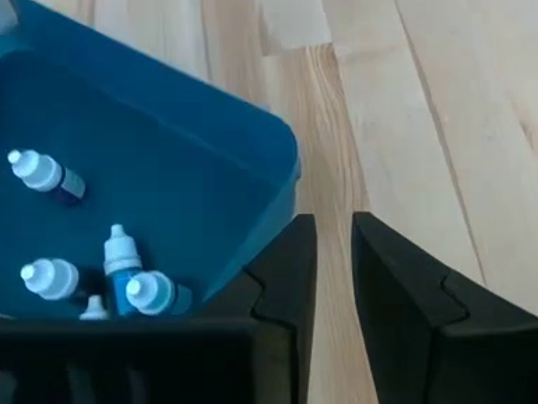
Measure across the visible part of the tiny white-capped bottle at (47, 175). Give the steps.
Actual span ~ 4.4 cm
Opposite edges: (8, 158), (84, 192)
Span in the image = sqrt((84 - 8)**2 + (192 - 158)**2) = 83 px
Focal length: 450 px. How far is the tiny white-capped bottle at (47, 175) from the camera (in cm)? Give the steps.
Distance from the camera = focal length * actual span / span in the image = 450 * 4.4 / 83 = 23.9 cm
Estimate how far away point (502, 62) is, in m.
0.26
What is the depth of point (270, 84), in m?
0.27
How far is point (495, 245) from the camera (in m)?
0.22
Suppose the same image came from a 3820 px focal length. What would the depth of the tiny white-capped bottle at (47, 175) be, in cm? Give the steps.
Distance from the camera = focal length * actual span / span in the image = 3820 * 4.4 / 83 = 202.5 cm
